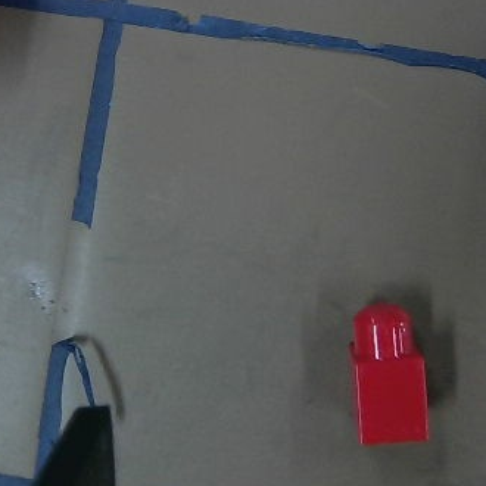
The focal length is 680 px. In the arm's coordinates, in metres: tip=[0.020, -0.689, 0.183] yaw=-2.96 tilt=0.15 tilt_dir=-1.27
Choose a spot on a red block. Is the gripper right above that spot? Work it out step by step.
Red block: at (389, 386)
Going straight down, the gripper lands at: (299, 303)
Offset right in the image ≈ 0.038 m
Offset up in the image ≈ -0.032 m
Image right, in the arm's axes = (cos(yaw), sin(yaw)) = (cos(-2.96), sin(-2.96)) = (-0.984, -0.181)
Image up, in the arm's axes = (-sin(yaw), cos(yaw)) = (0.181, -0.984)
Move = offset right × image right + offset up × image up = 0.038 × (-0.984, -0.181) + (-0.032) × (0.181, -0.984) = (-0.043, 0.025) m
Target = tip + move = (0.020, -0.689) + (-0.043, 0.025) = (-0.023, -0.664) m
Distance to move = √((-0.043)² + 0.025²) = 0.050 m
Lined up (within 0.02 m)? 0.050 ≥ 0.02, so no
